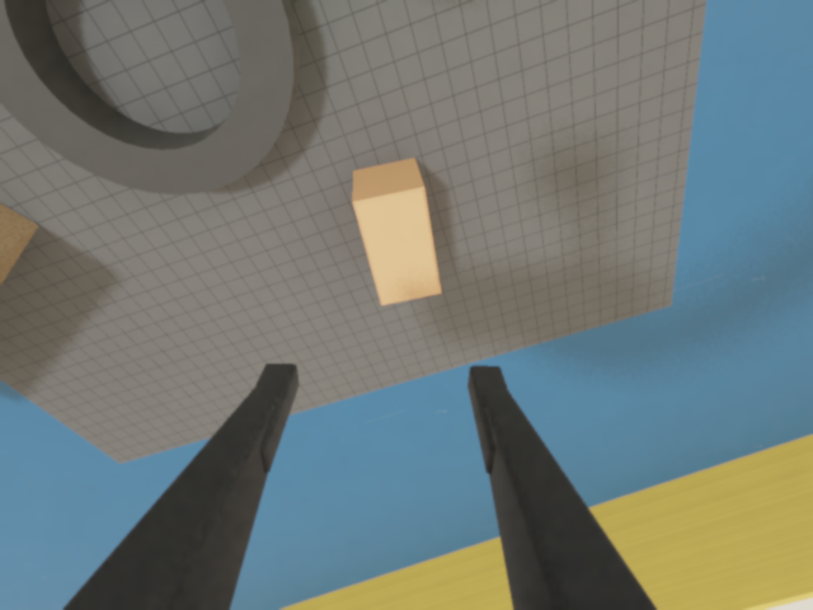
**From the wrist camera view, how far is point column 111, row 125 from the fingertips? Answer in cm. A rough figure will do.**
~16 cm

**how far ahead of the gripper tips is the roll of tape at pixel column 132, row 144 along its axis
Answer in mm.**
~95 mm

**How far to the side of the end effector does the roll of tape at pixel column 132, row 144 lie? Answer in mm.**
106 mm to the left

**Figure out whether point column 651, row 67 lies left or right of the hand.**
right

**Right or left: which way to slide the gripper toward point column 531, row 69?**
right

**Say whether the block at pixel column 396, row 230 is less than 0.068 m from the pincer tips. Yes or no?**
no

